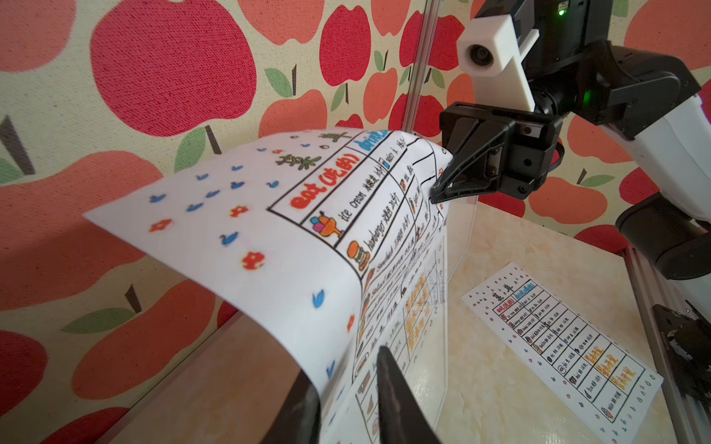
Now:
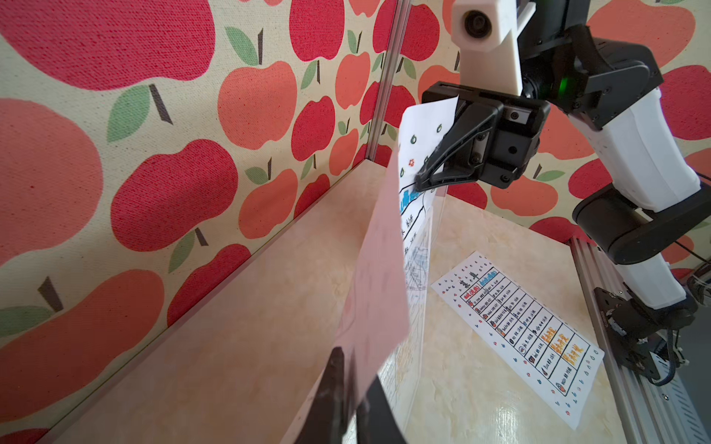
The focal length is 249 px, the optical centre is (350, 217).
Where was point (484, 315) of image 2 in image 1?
[519, 330]
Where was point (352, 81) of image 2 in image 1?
[380, 97]
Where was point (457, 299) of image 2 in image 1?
[489, 313]
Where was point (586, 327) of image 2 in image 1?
[640, 349]
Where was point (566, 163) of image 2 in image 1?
[615, 167]
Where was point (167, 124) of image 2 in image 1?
[218, 155]
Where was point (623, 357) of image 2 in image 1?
[688, 385]
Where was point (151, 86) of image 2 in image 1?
[207, 127]
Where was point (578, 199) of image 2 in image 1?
[629, 205]
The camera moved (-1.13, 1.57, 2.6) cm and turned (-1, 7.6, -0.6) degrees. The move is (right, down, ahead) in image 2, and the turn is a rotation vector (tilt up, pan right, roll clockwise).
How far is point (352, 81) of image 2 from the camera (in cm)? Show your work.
Match in image 1: (380, 97)
Lens distortion: small, but non-square pixels can throw off triangulation
Depth ≈ 66.1 cm
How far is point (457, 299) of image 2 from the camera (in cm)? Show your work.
Match in image 1: (489, 313)
Lens distortion: small
With the camera's turn undone = (489, 313) rotated by (1, -7.6, 0.6) degrees = (447, 304)
Shift in x = 447 - 457 = -10 px
Pixels from centre = 447 - 350 = 97 px
Depth = (focal length * move right - pixels from centre * move ahead) / shift = (249 * (-1.13) - 97 * 2.6) / (-10) = (-281.37 - 252.2) / (-10) = -533.57 / (-10) = 53.4 cm
